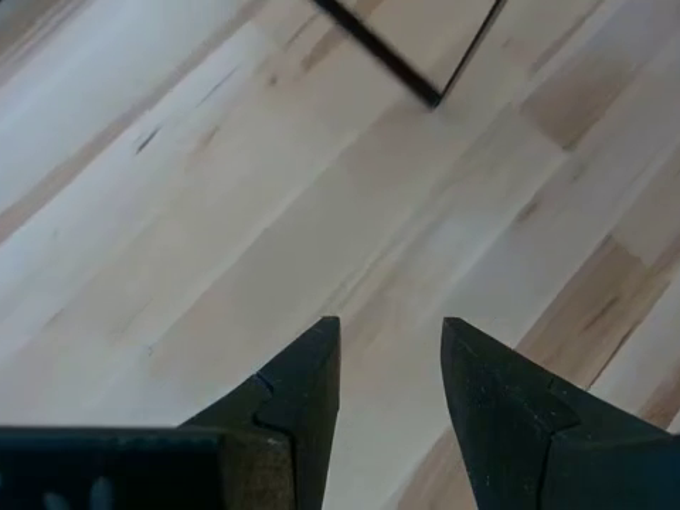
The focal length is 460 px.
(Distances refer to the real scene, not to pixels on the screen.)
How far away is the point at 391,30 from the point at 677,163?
0.180 m

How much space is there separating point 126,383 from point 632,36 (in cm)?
33.7

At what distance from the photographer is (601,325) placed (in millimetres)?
238

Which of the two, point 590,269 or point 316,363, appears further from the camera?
point 590,269

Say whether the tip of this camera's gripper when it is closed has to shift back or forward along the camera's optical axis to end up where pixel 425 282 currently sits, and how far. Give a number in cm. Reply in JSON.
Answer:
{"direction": "forward", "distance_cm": 12.8}

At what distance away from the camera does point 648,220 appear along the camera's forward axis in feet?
0.813

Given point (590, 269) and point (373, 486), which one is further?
point (590, 269)

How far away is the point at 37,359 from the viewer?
0.222m

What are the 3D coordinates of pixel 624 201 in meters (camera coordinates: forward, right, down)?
(0.248, 0.158, -0.030)

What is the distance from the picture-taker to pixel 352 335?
23.1cm

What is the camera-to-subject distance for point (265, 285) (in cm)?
23.2

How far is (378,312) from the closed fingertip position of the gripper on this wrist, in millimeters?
125

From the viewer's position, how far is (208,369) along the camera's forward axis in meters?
0.225

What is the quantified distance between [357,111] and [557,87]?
0.380 ft

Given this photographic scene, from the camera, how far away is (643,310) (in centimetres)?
24.0

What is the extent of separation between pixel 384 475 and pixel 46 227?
0.207 metres

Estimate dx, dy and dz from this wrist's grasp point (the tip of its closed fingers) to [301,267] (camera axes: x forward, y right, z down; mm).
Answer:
(126, -34, -14)

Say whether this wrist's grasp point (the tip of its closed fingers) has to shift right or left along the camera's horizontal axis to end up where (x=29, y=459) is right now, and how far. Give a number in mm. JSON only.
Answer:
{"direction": "left", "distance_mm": 38}

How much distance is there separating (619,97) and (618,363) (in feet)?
0.494

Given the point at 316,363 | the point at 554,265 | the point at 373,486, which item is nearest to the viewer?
the point at 316,363

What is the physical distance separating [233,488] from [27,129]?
263mm

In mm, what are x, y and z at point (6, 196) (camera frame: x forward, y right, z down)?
(232, -166, -29)

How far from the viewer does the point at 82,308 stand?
22.6 cm

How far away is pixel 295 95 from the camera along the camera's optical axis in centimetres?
24.7

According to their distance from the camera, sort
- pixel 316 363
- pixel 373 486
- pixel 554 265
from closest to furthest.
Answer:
pixel 316 363 → pixel 373 486 → pixel 554 265

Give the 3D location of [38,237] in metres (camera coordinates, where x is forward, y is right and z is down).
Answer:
(0.230, -0.148, -0.009)
